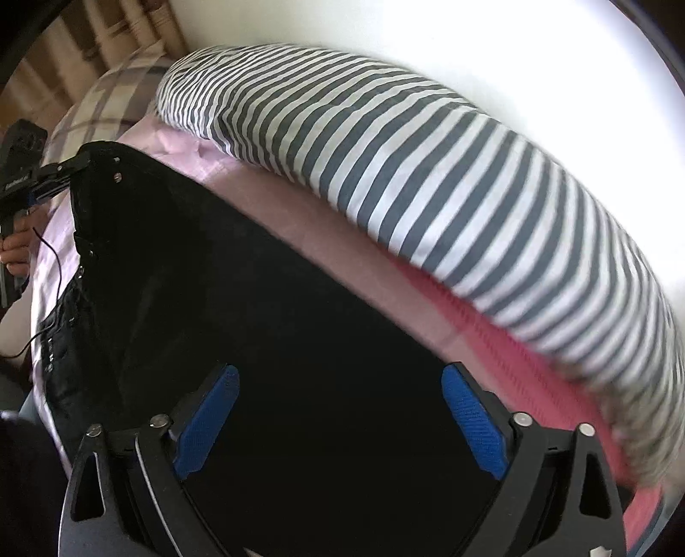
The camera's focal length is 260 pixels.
At which pixel can you see the pink bedsheet, and how far away, in meters? -> 300,223, 0.225 m
